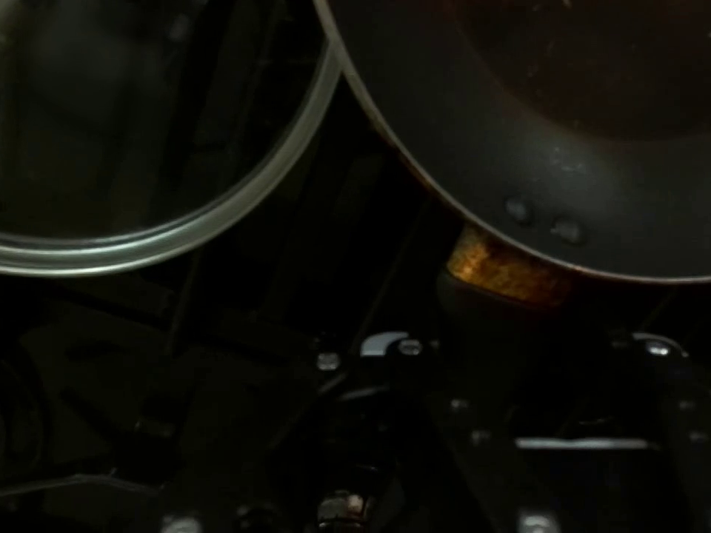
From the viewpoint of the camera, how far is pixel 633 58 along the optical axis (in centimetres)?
13.7

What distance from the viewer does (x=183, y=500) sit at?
0.271 ft

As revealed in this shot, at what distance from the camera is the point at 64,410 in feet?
0.942

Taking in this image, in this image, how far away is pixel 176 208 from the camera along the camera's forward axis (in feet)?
0.596

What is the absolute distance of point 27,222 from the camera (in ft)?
0.606

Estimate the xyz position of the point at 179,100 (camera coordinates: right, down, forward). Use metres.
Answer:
(-0.052, -0.049, 0.166)

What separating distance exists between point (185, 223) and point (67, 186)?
0.038 meters

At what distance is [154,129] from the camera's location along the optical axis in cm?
17.0

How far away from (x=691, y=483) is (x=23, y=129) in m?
0.188

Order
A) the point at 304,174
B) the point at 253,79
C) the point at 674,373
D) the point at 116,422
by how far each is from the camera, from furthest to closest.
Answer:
1. the point at 116,422
2. the point at 304,174
3. the point at 253,79
4. the point at 674,373

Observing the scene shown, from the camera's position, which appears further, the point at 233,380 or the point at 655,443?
the point at 233,380

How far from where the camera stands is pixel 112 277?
0.757 feet

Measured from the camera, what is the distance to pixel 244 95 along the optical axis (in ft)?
0.546

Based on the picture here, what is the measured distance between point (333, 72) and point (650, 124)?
89 mm

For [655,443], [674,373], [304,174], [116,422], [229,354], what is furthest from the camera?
[116,422]

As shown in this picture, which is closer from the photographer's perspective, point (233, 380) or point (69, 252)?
point (69, 252)

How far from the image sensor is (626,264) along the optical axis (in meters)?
0.130

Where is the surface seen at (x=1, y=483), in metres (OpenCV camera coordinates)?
(-0.151, 0.093, 0.246)

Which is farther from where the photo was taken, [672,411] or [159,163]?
[159,163]

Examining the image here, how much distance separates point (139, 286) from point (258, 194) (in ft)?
0.305

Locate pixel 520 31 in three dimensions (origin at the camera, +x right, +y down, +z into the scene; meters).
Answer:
(0.042, -0.060, 0.136)

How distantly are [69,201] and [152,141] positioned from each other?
3.5cm

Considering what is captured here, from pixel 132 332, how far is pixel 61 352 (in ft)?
0.169
